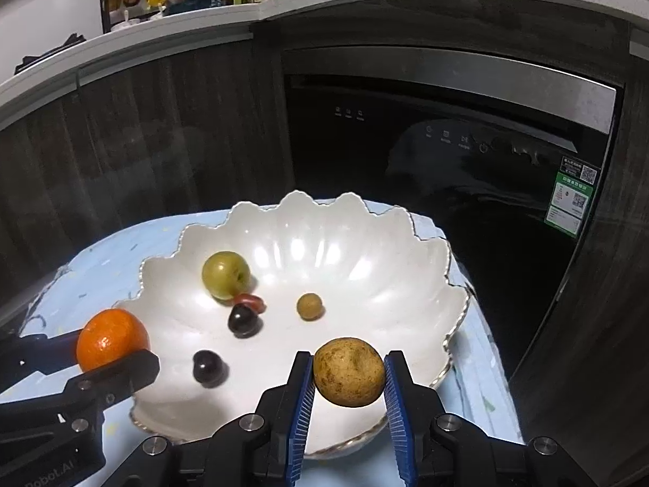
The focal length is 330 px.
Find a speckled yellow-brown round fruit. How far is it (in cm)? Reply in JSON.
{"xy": [349, 371], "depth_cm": 10.5}
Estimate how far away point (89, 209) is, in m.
0.476
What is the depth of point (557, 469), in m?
0.052
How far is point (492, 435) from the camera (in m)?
0.193
